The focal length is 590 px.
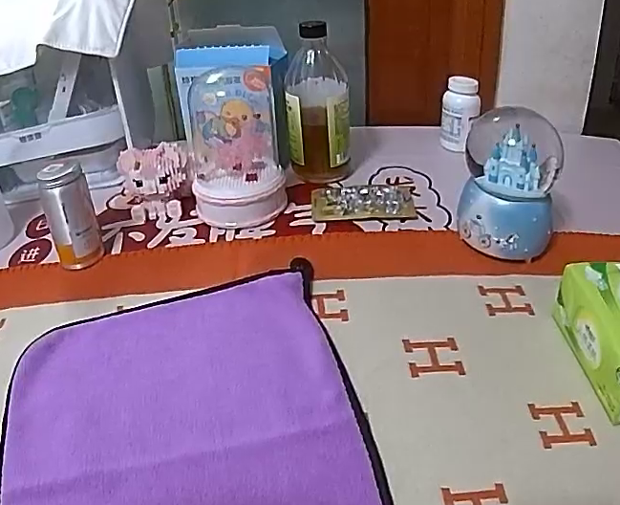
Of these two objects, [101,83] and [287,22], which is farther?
[287,22]

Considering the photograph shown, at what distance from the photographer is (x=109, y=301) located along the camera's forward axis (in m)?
0.558

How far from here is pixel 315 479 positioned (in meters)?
0.377

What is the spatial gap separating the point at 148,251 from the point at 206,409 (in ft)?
0.814

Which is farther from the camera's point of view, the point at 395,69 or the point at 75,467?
the point at 395,69

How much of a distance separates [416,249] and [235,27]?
33.9cm

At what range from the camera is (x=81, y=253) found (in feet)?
1.966

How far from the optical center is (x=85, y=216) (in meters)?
0.589

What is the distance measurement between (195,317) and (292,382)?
0.398 feet

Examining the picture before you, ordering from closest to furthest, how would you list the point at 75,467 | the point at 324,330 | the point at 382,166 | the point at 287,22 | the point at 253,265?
the point at 75,467, the point at 324,330, the point at 253,265, the point at 382,166, the point at 287,22

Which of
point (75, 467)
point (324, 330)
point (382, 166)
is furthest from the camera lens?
point (382, 166)

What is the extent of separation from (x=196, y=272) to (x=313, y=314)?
14.3 centimetres

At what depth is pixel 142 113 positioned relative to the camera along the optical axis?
0.745m

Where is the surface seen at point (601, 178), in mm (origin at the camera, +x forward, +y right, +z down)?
(747, 399, -125)

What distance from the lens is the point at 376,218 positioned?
0.652 metres

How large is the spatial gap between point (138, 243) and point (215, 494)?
0.348 metres

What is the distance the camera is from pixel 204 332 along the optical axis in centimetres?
50.0

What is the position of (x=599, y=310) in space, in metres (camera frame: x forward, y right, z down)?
(0.432, 0.233, 0.035)

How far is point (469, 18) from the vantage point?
30.80 inches

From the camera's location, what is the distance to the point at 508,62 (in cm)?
82.2

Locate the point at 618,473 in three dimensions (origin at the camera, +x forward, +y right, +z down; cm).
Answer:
(37.1, 23.4, 15.1)

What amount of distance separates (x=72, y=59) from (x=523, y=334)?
58.7 cm

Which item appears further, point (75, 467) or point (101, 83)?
point (101, 83)
